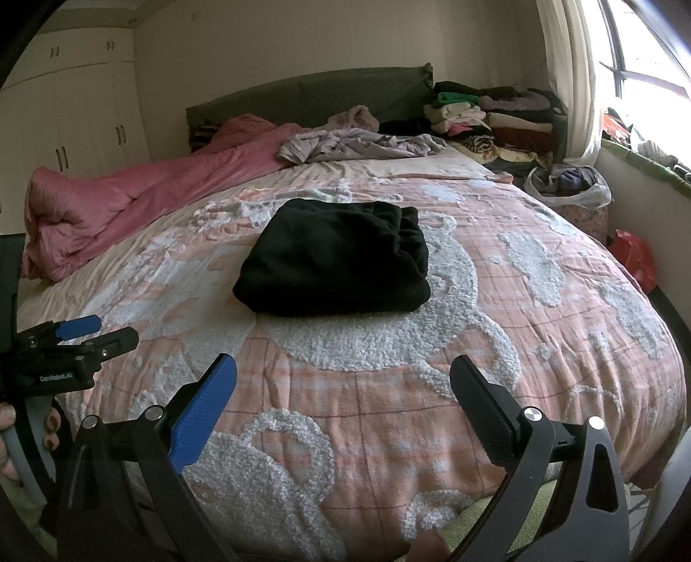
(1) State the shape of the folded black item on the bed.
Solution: It is roughly rectangular with rounded corners.
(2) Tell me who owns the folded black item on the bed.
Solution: Can't tell from the photo.
(3) Give me the range from the camera to the pink duvet near (x=142, y=194).
Solution: 31.1 inches
(4) Tell me how far into the scene the green headboard near (x=310, y=95) sits, measured from the camera.
Solution: 66.1 inches
(5) How big is the depth gap between the crumpled lilac garment near (x=359, y=145) and the black garment near (x=336, y=259)?
Solution: 28.8 inches
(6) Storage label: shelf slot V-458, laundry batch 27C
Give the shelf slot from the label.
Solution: V-458
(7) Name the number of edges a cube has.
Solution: A cube has twelve edges.
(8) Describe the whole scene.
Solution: A bedroom is seen from the foot of a bed, with a folded black item lying on a patterned pink and white cover. A bunched-up pink duvet lies on the left, stacks of folded clothes sit near the window on the right, and pale cabinets stand at the back left. Dark gripper jaws reach in along the bottom of the view.
